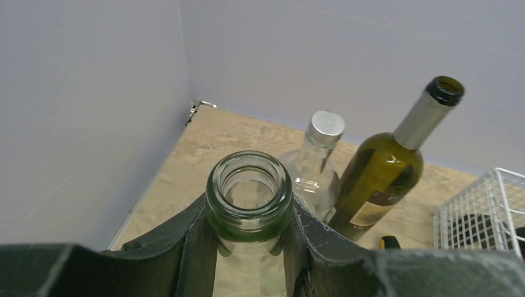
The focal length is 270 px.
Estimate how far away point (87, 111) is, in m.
0.317
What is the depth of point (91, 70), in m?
0.309
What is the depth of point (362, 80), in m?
0.470
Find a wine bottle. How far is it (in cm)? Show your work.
Location: (381, 174)
Endpoints: (375, 135), (419, 178)
Size in the image = √((419 − 375)² + (178 − 135)²) = 62 px
Real size ≈ 6.5 cm
Depth = focal length × real size / size in the image = 270 × 6.5 / 62 = 28.3 cm
